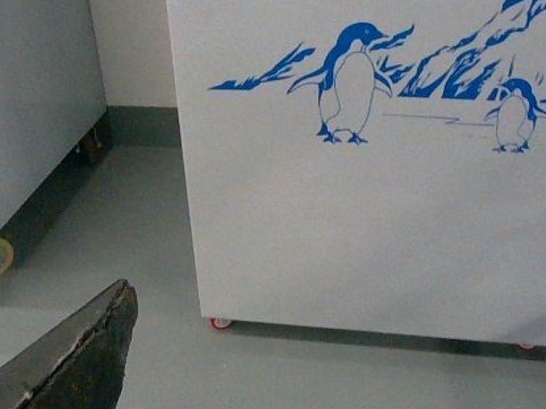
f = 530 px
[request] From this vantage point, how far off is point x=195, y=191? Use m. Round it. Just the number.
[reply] 0.58
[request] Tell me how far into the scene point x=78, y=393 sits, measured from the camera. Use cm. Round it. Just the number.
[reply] 8
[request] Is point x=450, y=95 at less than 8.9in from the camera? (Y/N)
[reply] N
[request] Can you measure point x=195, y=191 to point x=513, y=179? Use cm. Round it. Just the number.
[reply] 33
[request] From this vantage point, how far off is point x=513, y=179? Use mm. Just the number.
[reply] 515
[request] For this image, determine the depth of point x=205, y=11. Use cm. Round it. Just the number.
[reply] 47
